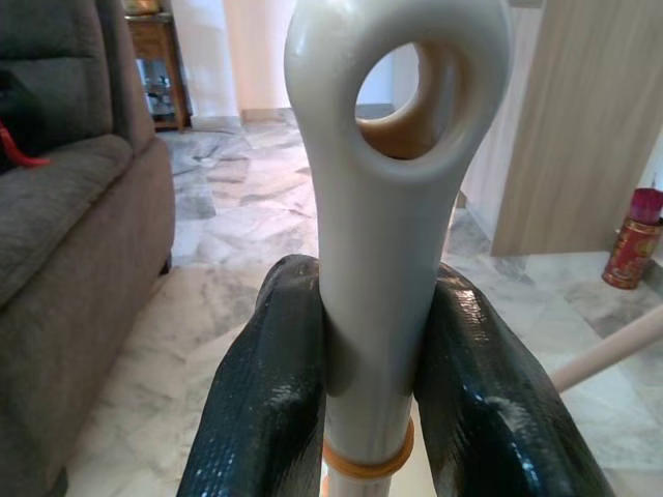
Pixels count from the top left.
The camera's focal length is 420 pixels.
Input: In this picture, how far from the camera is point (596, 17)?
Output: That's 1078 mm.
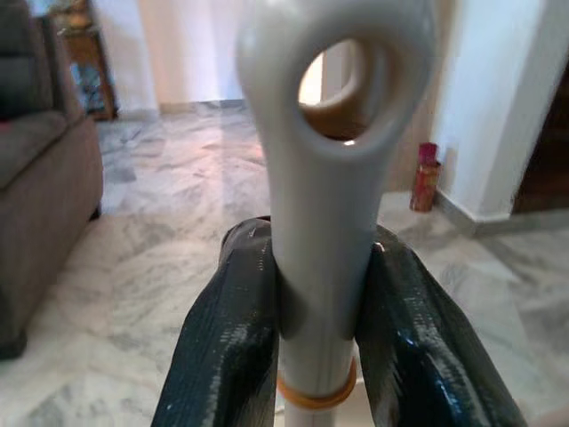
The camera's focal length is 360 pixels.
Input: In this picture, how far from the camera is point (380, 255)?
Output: That's 78 mm.
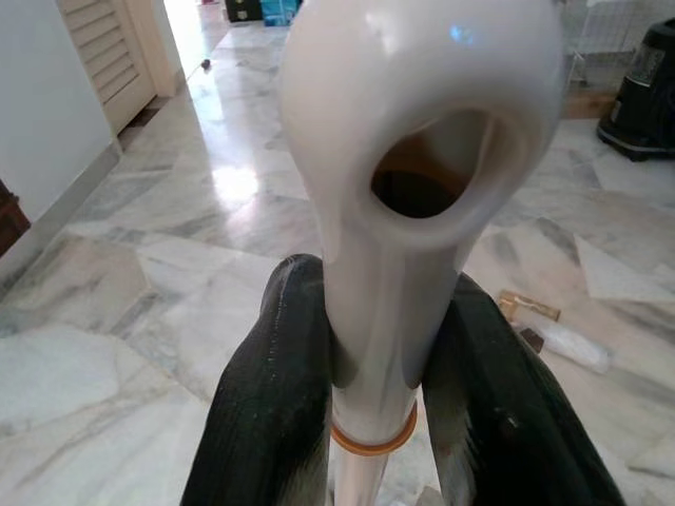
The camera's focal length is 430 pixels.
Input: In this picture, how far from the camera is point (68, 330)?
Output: That's 1041 mm.
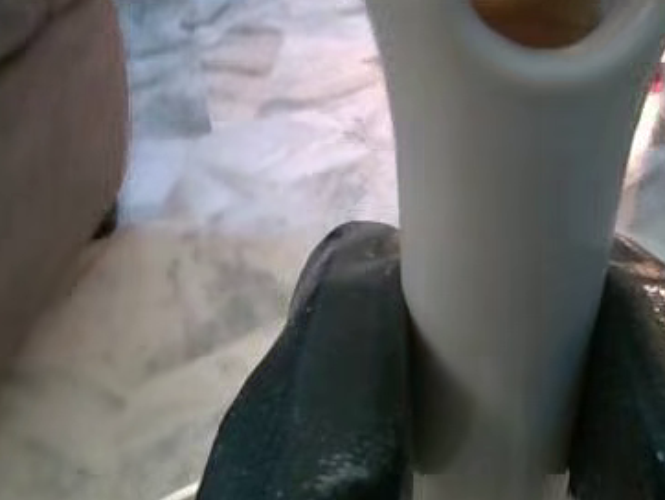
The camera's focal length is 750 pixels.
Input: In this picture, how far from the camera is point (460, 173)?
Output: That's 61 mm.
